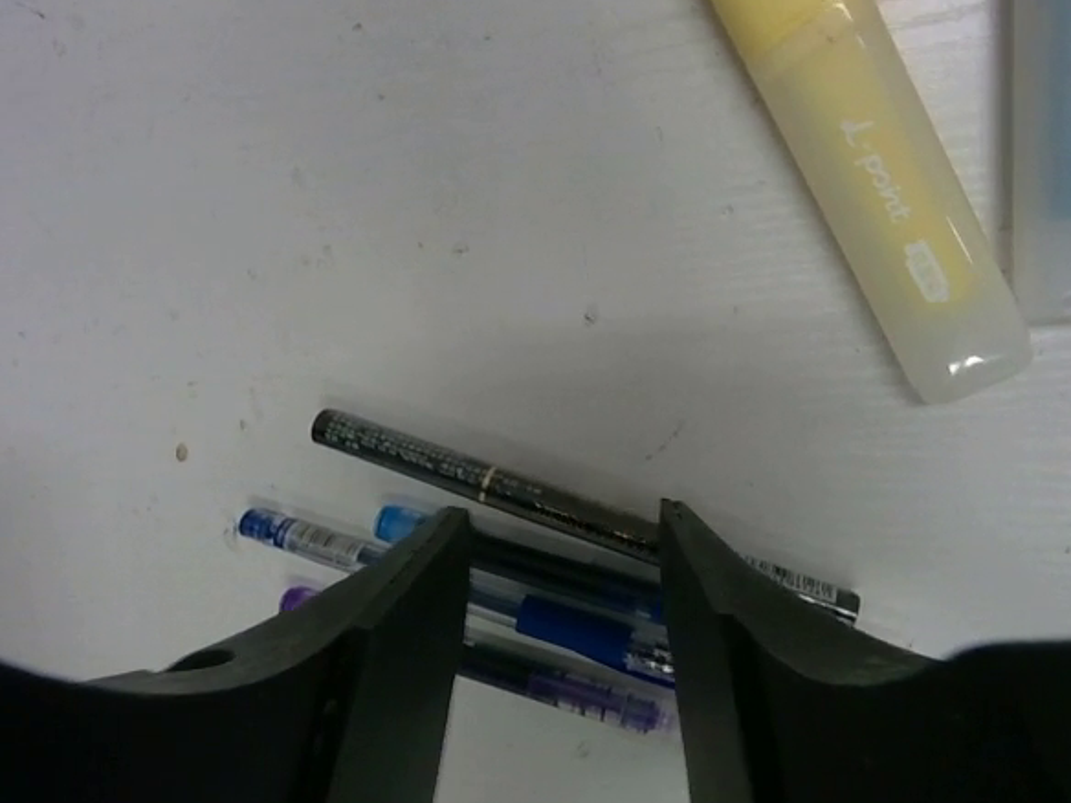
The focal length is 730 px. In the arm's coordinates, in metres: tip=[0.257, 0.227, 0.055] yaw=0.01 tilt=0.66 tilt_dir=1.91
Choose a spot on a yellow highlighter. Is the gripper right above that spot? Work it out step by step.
Yellow highlighter: pixel (817, 48)
Going straight down, the gripper lands at: (600, 472)
Offset right in the picture: about 0.045 m
Offset up in the picture: about 0.088 m
Picture right, in the arm's axes = (cos(yaw), sin(yaw)) = (cos(0.01), sin(0.01)) = (1.000, 0.010)
Picture up, in the arm's axes = (-sin(yaw), cos(yaw)) = (-0.010, 1.000)
Move = offset right * picture right + offset up * picture up = 0.045 * (1.000, 0.010) + 0.088 * (-0.010, 1.000) = (0.044, 0.088) m
Target = tip + move = (0.257, 0.227) + (0.044, 0.088) = (0.301, 0.315) m
Length of the move = sqrt(0.044^2 + 0.088^2) = 0.098 m
Lined up (within 0.02 m)? 0.098 >= 0.02, so no
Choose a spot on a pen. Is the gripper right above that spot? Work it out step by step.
Pen: pixel (499, 668)
Going straight down, the gripper lands at: (600, 472)
Offset right in the picture: about -0.028 m
Offset up in the picture: about -0.058 m
Picture right, in the arm's axes = (cos(yaw), sin(yaw)) = (cos(0.01), sin(0.01)) = (1.000, 0.010)
Picture up, in the arm's axes = (-sin(yaw), cos(yaw)) = (-0.010, 1.000)
Move = offset right * picture right + offset up * picture up = -0.028 * (1.000, 0.010) + (-0.058) * (-0.010, 1.000) = (-0.027, -0.058) m
Target = tip + move = (0.257, 0.227) + (-0.027, -0.058) = (0.230, 0.169) m
Length of the move = sqrt((-0.027)^2 + (-0.058)^2) = 0.064 m
Lined up (within 0.02 m)? 0.064 >= 0.02, so no
